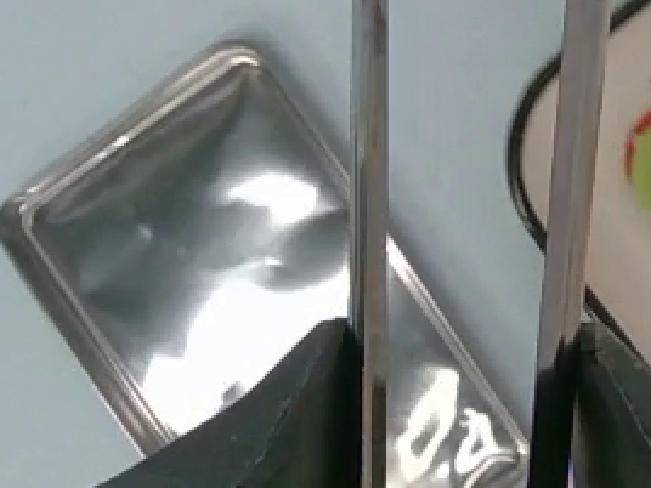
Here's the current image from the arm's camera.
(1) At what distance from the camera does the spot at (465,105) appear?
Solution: ~335 millimetres
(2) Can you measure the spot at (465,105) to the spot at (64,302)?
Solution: ~165 millimetres
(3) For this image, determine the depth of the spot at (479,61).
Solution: ~332 millimetres
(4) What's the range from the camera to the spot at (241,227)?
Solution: ~353 millimetres
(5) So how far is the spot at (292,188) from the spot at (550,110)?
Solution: ~96 millimetres
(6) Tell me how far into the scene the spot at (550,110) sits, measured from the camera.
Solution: ~317 millimetres
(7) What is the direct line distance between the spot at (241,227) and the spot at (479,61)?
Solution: ~104 millimetres
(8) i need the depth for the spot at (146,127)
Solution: ~358 millimetres
